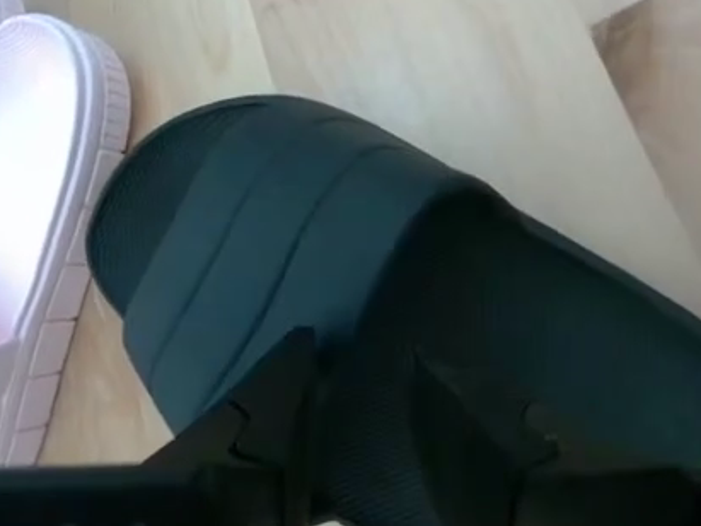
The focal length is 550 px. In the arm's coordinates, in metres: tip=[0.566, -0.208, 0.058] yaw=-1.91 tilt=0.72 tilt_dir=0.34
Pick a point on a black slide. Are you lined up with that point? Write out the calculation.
Black slide: pixel (283, 222)
Where the gripper would land if lowered straight down: (367, 357)
Gap right in the picture ≈ -0.021 m
Gap up in the picture ≈ 0.031 m
Picture right, in the arm's axes = (cos(yaw), sin(yaw)) = (cos(-1.91), sin(-1.91)) = (-0.333, -0.943)
Picture up, in the arm's axes = (-sin(yaw), cos(yaw)) = (0.943, -0.333)
Move = gap right × picture right + gap up × picture up = -0.021 × (-0.333, -0.943) + 0.031 × (0.943, -0.333) = (0.036, 0.009) m
Target = tip + move = (0.566, -0.208) + (0.036, 0.009) = (0.602, -0.199) m
Distance to move = √(0.036² + 0.009²) = 0.037 m
Lined up (within 0.02 m)? 0.037 ≥ 0.02, so no
